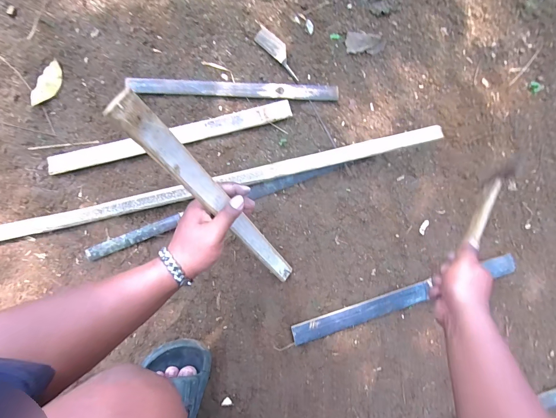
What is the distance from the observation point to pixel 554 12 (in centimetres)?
69.4

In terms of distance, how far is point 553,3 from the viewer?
2.284 feet

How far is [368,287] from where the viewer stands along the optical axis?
560 mm

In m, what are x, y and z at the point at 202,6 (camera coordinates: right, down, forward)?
(-0.161, -0.429, 0.617)

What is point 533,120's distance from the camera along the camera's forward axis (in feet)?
2.133

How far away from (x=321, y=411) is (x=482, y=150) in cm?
61.7

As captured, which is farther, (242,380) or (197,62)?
(197,62)

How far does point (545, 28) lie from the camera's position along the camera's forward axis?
2.250ft

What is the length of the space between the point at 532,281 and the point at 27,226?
999 millimetres

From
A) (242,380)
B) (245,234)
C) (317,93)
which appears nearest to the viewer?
(245,234)

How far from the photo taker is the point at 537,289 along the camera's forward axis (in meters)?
0.596

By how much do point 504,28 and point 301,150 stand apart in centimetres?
57.9

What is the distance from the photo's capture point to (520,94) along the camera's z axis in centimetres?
65.8

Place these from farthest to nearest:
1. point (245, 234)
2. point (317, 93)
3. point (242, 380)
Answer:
1. point (317, 93)
2. point (242, 380)
3. point (245, 234)

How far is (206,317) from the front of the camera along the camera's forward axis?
0.538 m

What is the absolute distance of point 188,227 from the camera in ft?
1.158

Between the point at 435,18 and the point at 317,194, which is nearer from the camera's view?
the point at 317,194

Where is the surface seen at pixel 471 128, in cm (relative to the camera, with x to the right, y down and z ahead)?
(42.0, -17.5, 62.8)

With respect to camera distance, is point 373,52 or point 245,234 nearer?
point 245,234

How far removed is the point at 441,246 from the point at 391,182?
162mm

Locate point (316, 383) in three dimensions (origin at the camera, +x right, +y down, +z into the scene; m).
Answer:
(0.071, 0.323, 0.537)

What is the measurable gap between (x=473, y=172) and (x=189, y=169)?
1.930 feet

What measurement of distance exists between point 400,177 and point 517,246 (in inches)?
11.37
